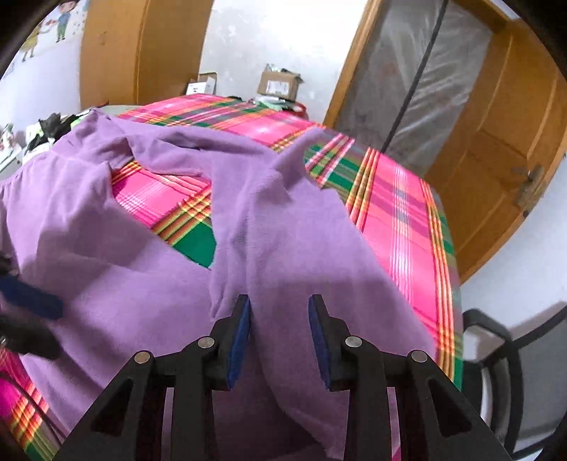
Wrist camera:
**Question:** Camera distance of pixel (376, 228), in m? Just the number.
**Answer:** 0.250

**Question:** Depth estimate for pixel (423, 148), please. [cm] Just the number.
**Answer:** 123.0

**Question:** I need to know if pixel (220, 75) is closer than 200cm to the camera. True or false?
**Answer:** True.

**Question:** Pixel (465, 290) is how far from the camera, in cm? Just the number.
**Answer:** 73.8

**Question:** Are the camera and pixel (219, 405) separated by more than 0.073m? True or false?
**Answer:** True.

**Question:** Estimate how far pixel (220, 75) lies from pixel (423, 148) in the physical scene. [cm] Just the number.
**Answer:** 148.8

